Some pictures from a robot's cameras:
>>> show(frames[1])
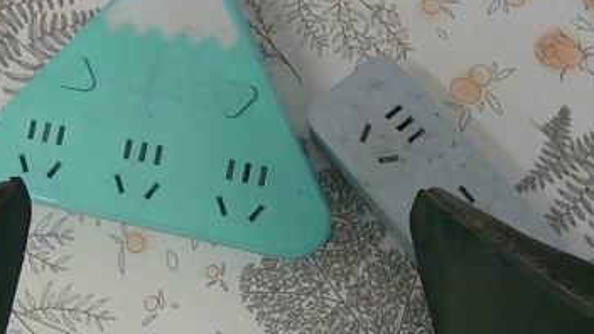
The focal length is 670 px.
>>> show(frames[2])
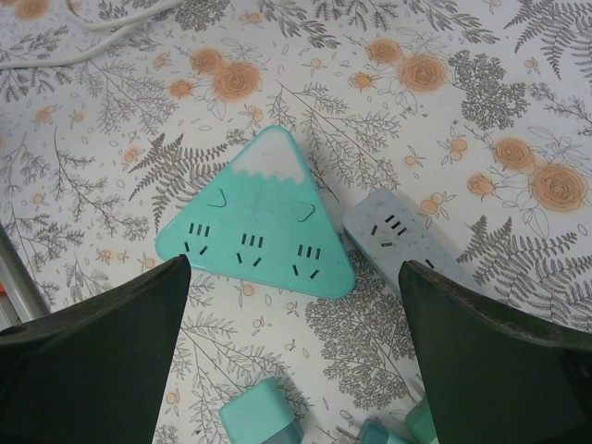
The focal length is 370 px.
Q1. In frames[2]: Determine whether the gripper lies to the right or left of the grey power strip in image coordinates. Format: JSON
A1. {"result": "left"}

